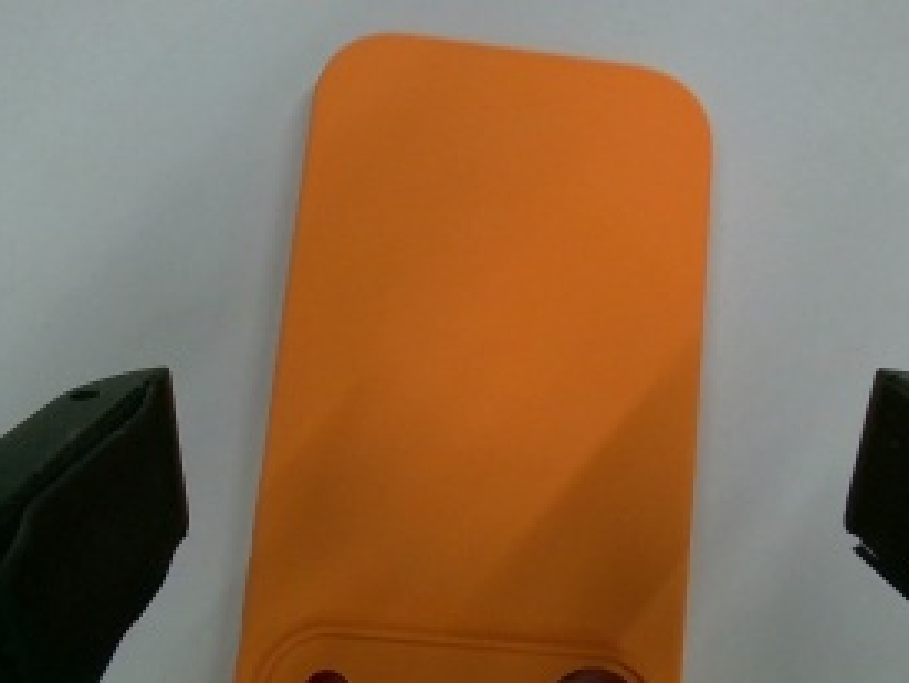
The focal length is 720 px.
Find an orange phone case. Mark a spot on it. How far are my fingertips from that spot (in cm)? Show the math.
Where the fingertips would meet: pixel (532, 446), depth ≈ 11.4 cm
Orange phone case: pixel (499, 333), depth ≈ 12.8 cm
Ahead = object depth - fingertip depth = 12.8 - 11.4 = 1.4 cm
Right of the fingertips ≈ -0.5 cm
Down from the fingertips ≈ -1.9 cm
Distance = √(ahead² + right² + down²) = √(1.4² + (-0.5)² + (-1.9)²) = 2.4 cm
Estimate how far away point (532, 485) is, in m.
0.125
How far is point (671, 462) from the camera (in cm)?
12.8
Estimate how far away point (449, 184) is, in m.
0.131
